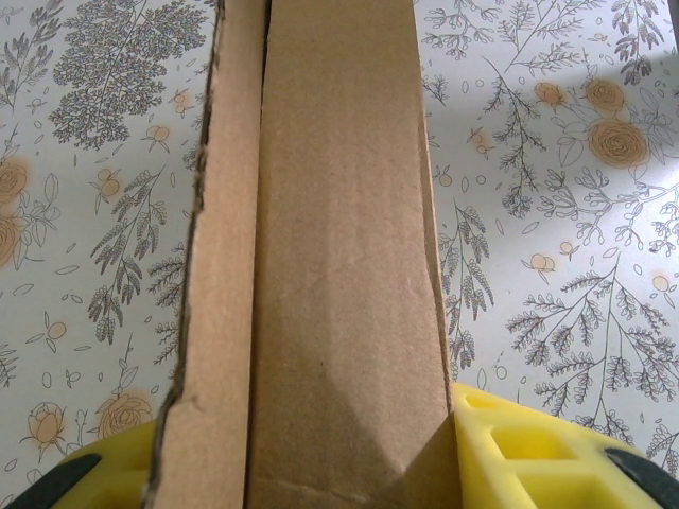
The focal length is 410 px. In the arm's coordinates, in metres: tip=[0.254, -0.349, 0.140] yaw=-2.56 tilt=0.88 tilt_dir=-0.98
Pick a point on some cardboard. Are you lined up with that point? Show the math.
Cardboard: pixel (347, 398)
Going straight down, the gripper lands at: (351, 406)
Offset right in the picture ~ -0.001 m
Offset up in the picture ~ -0.001 m
Picture right, in the arm's axes = (cos(yaw), sin(yaw)) = (cos(-2.56), sin(-2.56)) = (-0.836, -0.549)
Picture up, in the arm's axes = (-sin(yaw), cos(yaw)) = (0.549, -0.836)
Move = offset right * picture right + offset up * picture up = -0.001 * (-0.836, -0.549) + (-0.001) * (0.549, -0.836) = (0.000, 0.001) m
Target = tip + move = (0.254, -0.349) + (0.000, 0.001) = (0.254, -0.348) m
Distance to move = sqrt(0.000**2 + 0.001**2) = 0.001 m
Lined up (within 0.02 m)? 0.001 < 0.02, so yes
